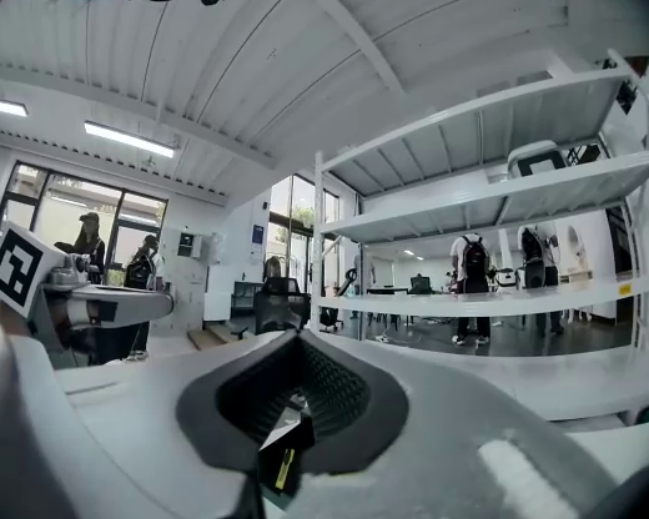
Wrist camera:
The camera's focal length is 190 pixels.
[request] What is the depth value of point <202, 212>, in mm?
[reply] ~3253 millimeters
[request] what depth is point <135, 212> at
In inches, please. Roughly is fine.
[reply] ~98 inches
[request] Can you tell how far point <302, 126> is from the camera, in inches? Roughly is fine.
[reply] ~72 inches
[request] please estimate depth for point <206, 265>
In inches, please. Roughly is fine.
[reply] ~123 inches
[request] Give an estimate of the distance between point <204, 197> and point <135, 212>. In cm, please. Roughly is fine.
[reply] ~143 centimeters
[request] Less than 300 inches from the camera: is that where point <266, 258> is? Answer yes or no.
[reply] Yes
